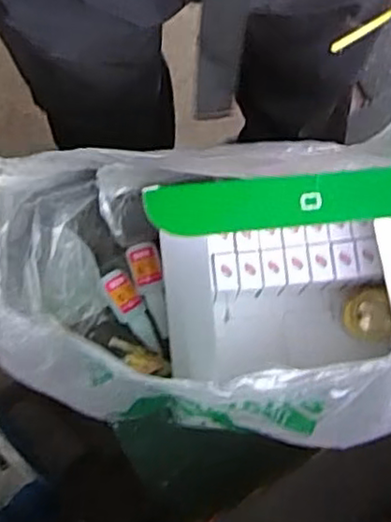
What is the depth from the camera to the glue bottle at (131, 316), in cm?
71.8
